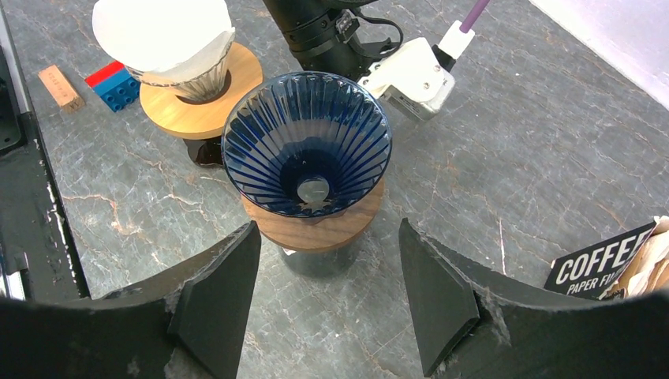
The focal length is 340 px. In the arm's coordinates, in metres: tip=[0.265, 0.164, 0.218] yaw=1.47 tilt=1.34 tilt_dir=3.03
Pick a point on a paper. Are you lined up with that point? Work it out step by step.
Paper: pixel (168, 37)
Going straight down, the gripper lands at: (328, 299)
Offset right in the image ≈ -0.120 m
Offset up in the image ≈ 0.164 m
Image right, in the arm's axes = (cos(yaw), sin(yaw)) = (cos(1.47), sin(1.47)) = (0.101, 0.995)
Image up, in the arm's axes = (-sin(yaw), cos(yaw)) = (-0.995, 0.101)
Move = offset right × image right + offset up × image up = -0.120 × (0.101, 0.995) + 0.164 × (-0.995, 0.101) = (-0.175, -0.103) m
New position = tip + move = (0.265, 0.164) + (-0.175, -0.103) = (0.090, 0.061) m
Length of the move = √((-0.175)² + (-0.103)²) = 0.203 m
Lined up (within 0.02 m)? 0.203 ≥ 0.02, so no
